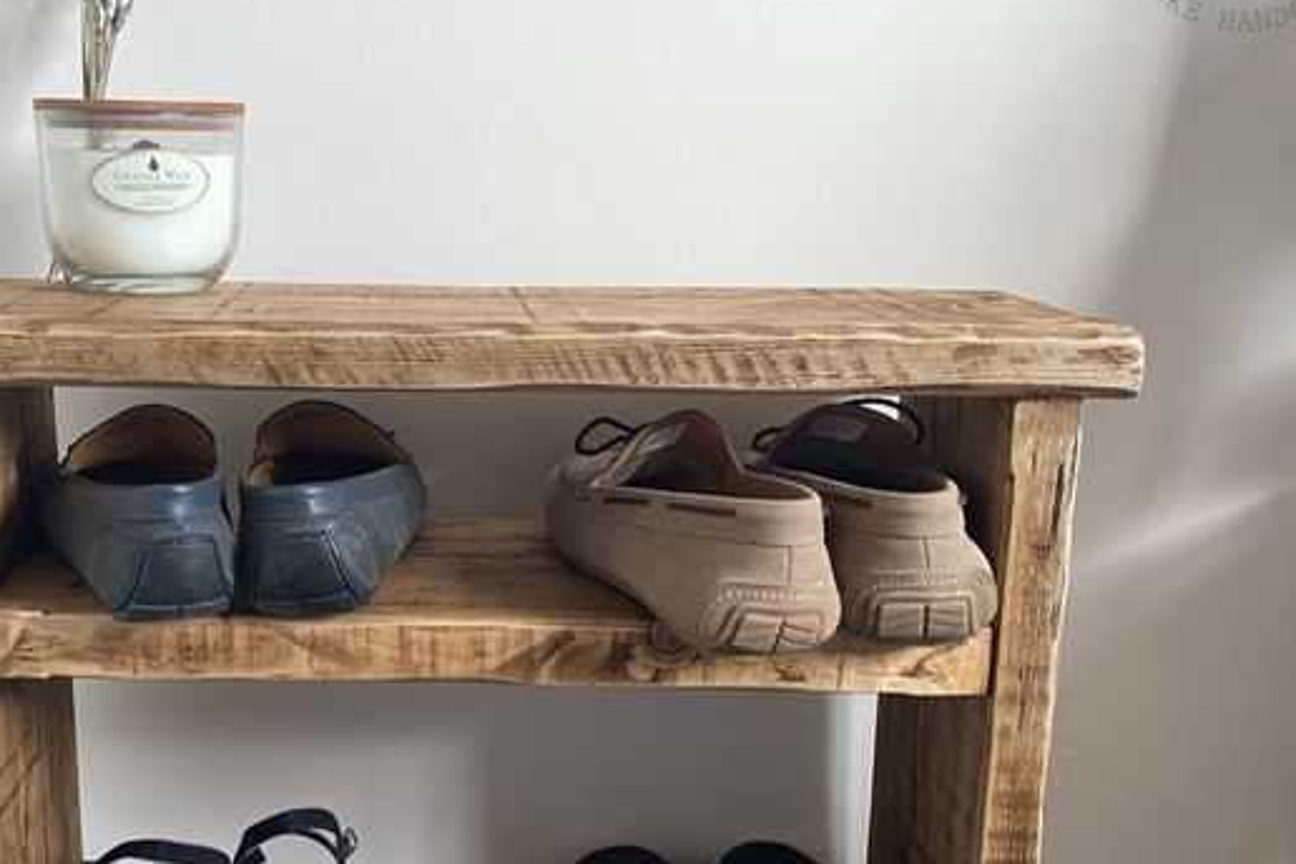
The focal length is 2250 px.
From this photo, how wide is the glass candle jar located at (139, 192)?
115 mm.
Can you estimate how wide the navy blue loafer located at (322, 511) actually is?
94 mm.
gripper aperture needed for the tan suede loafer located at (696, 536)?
89 mm.
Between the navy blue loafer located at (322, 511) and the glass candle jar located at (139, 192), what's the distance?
213 mm.
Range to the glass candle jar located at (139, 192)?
1225 mm.
